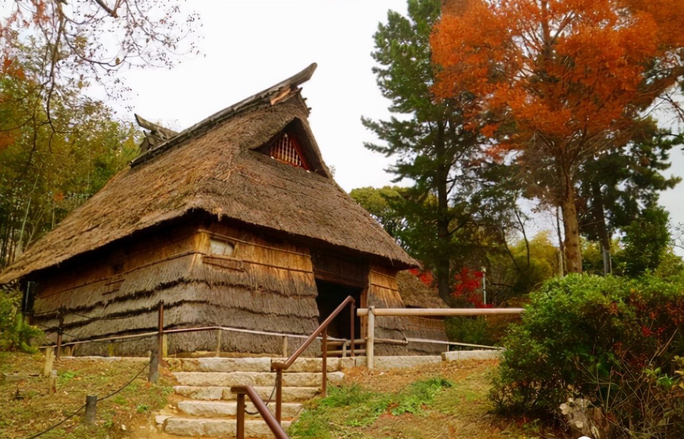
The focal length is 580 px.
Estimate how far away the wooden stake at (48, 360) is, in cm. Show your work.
Endpoints: (51, 346), (47, 376)
True size ≈ 41.7 cm
Size in pixels = sqrt((51 - 47)^2 + (376 - 346)^2) = 30 px
Distance from the camera = focal length * true size / size in pixels = 580 * 41.7 / 30 = 806.2 cm
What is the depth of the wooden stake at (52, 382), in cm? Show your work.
Endpoints: (53, 369), (53, 393)
True size ≈ 29.5 cm
Size in pixels = 393 - 369 = 24 px
Distance from the camera = focal length * true size / size in pixels = 580 * 29.5 / 24 = 712.9 cm
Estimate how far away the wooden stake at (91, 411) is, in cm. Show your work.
Endpoints: (92, 395), (89, 425)
True size ≈ 32.9 cm
Size in pixels = sqrt((92 - 89)^2 + (425 - 395)^2) = 30 px
Distance from the camera = focal length * true size / size in pixels = 580 * 32.9 / 30 = 636.1 cm
